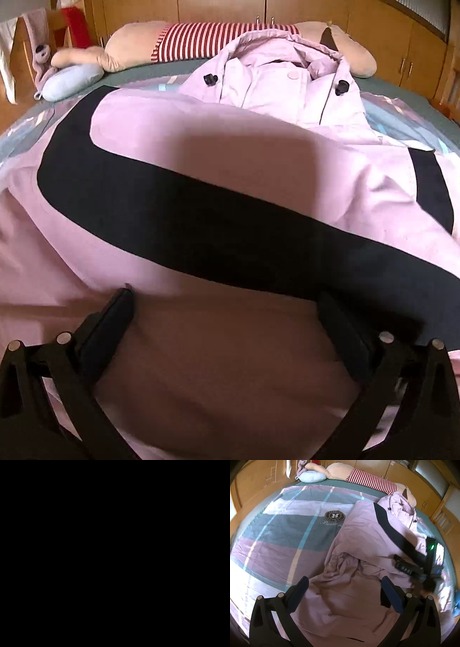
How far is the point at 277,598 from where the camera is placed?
0.180 ft

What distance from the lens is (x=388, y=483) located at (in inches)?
25.81

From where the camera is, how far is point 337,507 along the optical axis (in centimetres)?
37.5

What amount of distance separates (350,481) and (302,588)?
980 millimetres

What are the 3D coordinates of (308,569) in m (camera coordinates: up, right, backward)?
(-0.043, -0.094, -0.210)

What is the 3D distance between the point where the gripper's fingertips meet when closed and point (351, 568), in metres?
0.064

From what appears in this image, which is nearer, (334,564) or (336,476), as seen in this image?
(334,564)

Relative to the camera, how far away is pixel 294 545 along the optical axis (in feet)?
0.784

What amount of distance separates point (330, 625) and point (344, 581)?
3.54 inches

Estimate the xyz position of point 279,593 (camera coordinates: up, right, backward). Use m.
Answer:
(-0.040, -0.063, -0.061)

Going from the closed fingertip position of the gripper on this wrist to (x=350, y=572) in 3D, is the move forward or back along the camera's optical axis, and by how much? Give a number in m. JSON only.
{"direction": "forward", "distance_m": 0.056}

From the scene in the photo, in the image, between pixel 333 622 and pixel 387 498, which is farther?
pixel 387 498

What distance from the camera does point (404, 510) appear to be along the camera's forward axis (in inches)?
18.01

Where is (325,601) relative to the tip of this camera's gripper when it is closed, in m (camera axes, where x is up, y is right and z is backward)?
(-0.049, -0.033, -0.002)

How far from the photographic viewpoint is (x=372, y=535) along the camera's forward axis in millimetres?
203

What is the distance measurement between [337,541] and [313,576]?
0.350 feet

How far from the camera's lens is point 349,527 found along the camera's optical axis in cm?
21.6

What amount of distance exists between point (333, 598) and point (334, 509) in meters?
0.357

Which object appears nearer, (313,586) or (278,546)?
(313,586)

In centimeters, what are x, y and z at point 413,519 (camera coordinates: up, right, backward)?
(17.7, 36.8, -34.9)

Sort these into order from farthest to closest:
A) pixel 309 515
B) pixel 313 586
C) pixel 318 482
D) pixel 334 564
pixel 318 482, pixel 309 515, pixel 334 564, pixel 313 586

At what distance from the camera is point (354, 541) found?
0.634 ft

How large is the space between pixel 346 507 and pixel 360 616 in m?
0.426

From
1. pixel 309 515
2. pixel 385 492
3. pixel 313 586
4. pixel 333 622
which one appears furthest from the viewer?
pixel 385 492

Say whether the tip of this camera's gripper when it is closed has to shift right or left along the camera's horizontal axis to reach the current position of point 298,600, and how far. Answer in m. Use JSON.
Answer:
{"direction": "left", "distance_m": 0.048}

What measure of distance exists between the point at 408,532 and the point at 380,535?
0.394ft

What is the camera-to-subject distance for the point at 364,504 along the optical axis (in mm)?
279
